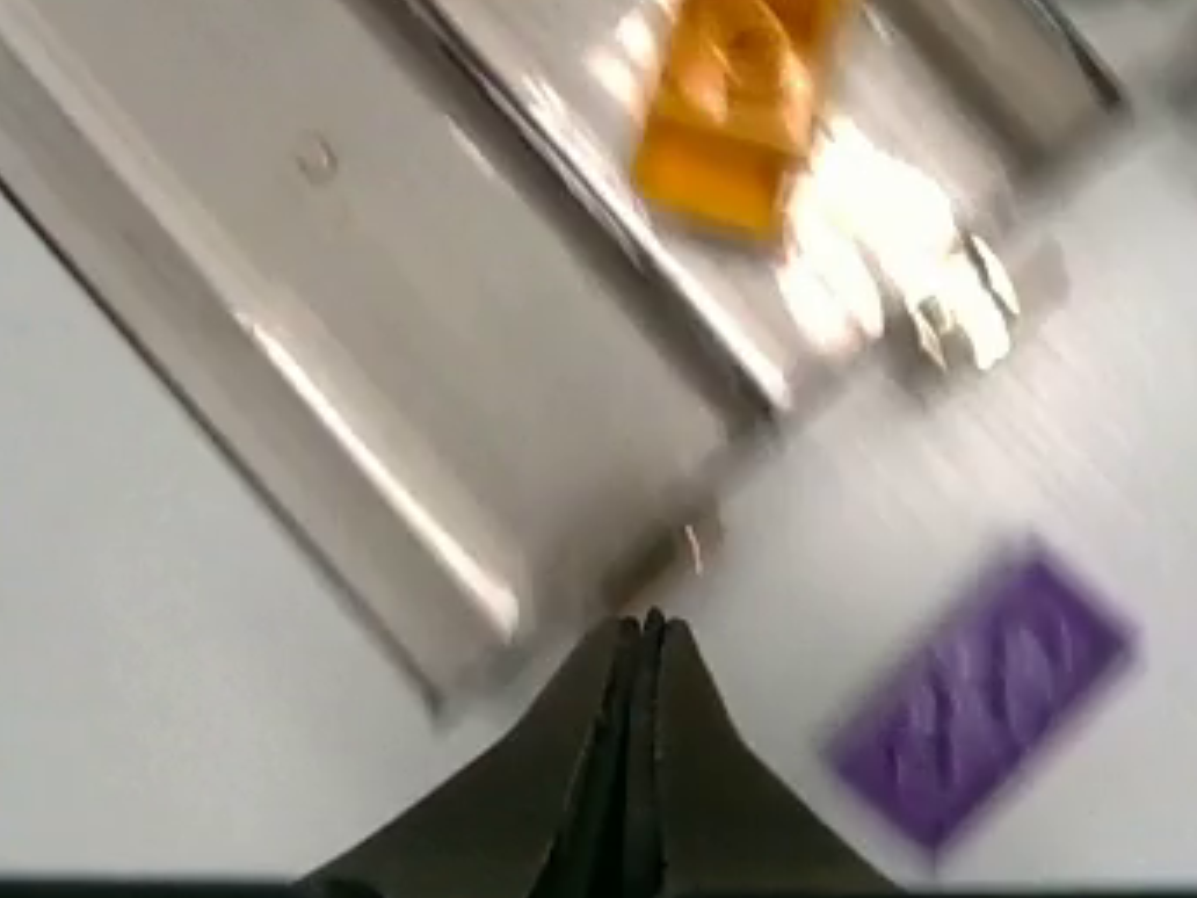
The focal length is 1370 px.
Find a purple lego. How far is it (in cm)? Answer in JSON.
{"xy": [1028, 649], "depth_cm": 27.5}
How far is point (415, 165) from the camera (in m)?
0.297
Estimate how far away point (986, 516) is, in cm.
29.4
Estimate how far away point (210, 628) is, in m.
0.306
